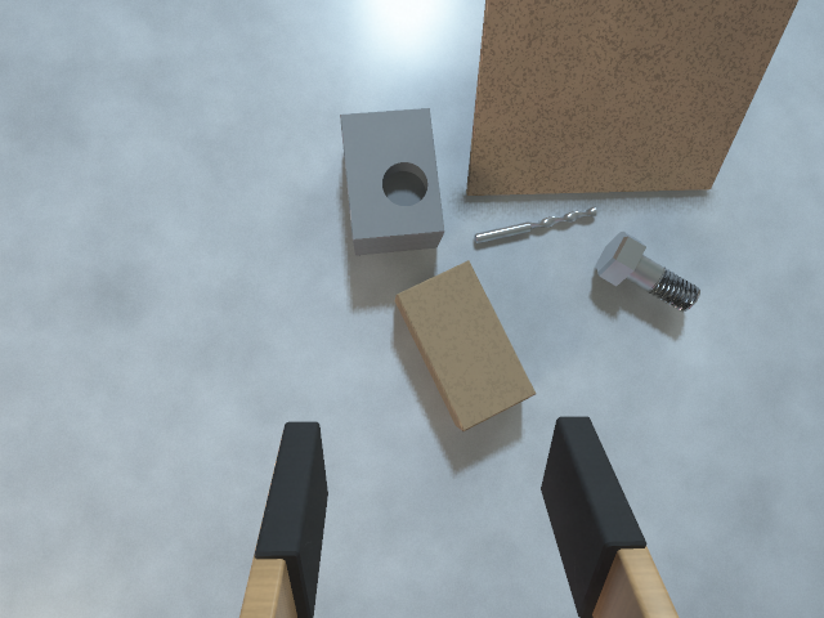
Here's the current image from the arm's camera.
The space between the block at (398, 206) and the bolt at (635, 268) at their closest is 8.6 cm.
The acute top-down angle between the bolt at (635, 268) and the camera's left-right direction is 30°.
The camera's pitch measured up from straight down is 7°.
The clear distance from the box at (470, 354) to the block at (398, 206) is 1.7 cm.
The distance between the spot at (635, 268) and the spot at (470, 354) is 10.0 cm.
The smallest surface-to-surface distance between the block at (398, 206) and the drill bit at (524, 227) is 2.1 cm.
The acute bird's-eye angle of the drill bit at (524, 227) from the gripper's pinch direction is 13°.
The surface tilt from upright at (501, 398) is 90°.
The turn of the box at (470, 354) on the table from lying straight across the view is 64°.
